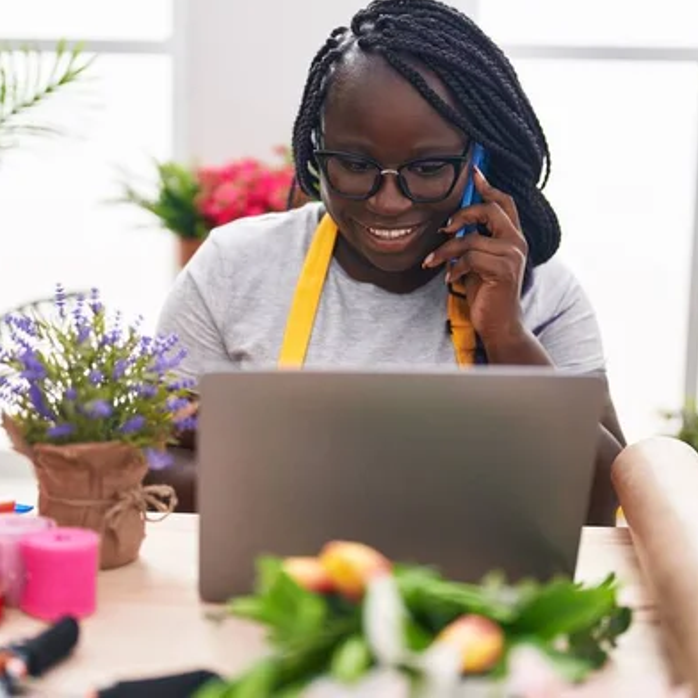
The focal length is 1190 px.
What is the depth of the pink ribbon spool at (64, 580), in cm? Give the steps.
Edge pixels: (55, 527), (55, 620)
True size: about 7.3 cm
Apparent size = 620 - 527 = 93 px
Depth = focal length * true size / apparent size = 1190 * 7.3 / 93 = 93.4 cm
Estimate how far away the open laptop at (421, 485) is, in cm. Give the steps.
Edge pixels: (198, 487), (592, 482)
True size: about 29.3 cm
Apparent size = sqrt((592 - 198)^2 + (487 - 482)^2) = 394 px
Depth = focal length * true size / apparent size = 1190 * 29.3 / 394 = 88.5 cm
